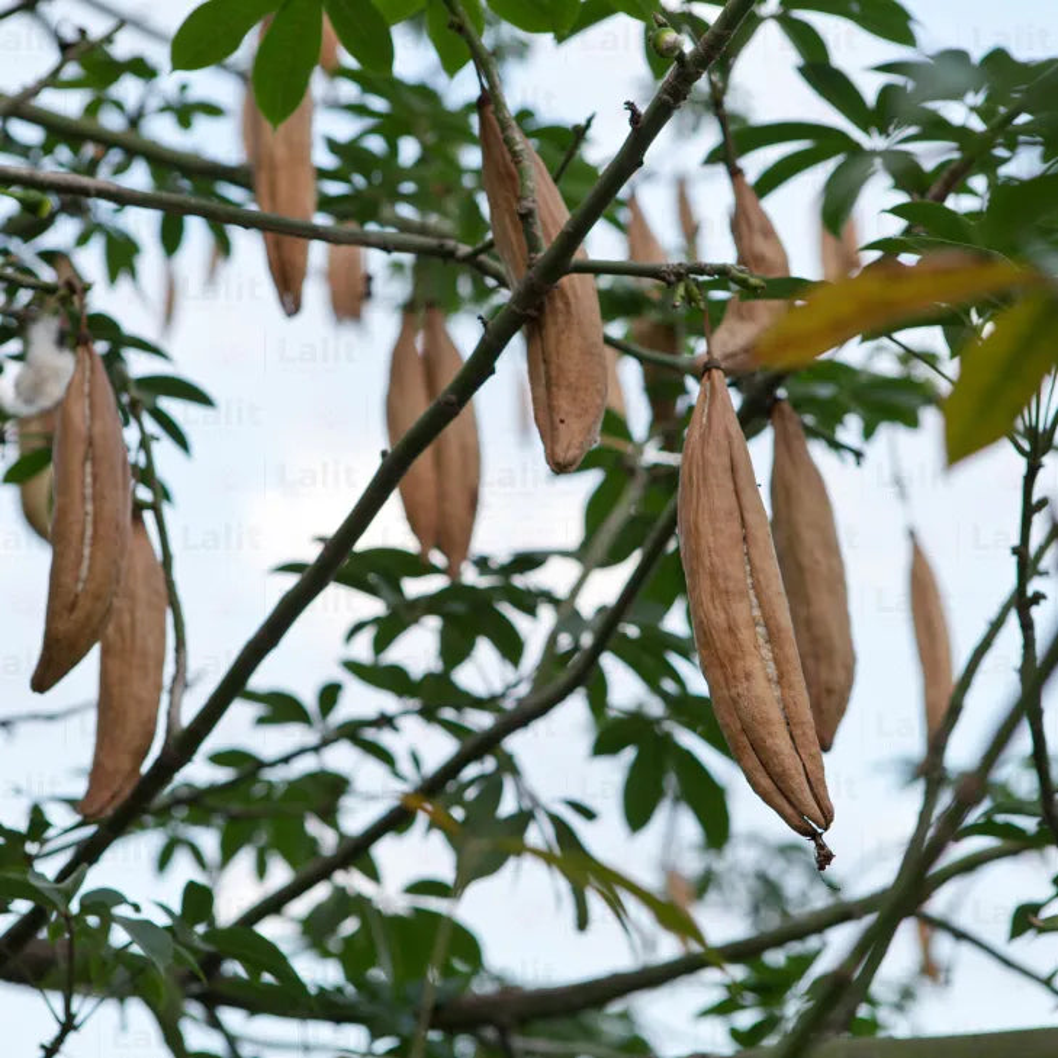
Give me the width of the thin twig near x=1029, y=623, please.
about 5 millimetres
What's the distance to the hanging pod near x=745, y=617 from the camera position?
about 693 millimetres
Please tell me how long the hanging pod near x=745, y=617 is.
about 152 millimetres
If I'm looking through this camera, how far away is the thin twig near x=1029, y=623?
about 829 millimetres
